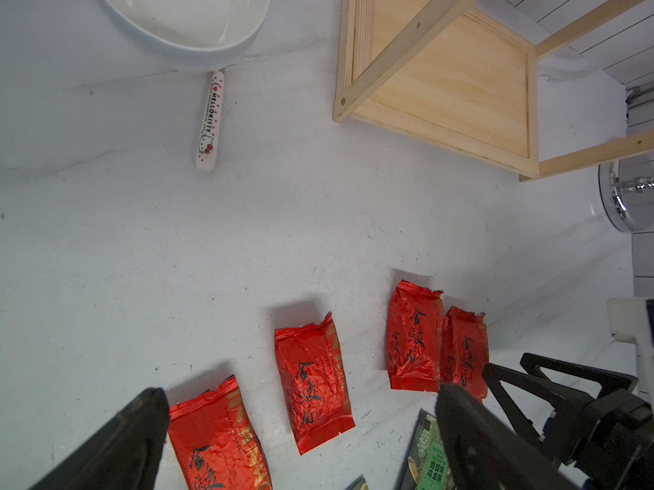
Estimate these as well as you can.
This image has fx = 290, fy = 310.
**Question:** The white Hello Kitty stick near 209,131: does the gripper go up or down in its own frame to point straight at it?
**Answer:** Shift up.

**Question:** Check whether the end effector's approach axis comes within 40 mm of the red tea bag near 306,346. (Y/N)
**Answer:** N

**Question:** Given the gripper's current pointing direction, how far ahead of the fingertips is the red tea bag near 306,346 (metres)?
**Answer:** Estimated 0.110 m.

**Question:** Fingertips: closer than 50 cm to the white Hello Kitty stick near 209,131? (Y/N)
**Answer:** Y

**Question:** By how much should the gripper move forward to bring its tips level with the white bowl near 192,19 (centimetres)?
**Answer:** 23.3 cm forward.

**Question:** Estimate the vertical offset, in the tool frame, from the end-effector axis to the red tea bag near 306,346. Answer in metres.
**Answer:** Go 0.096 m down.

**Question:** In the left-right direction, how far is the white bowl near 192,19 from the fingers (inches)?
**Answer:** 3.4 in left, more or less.

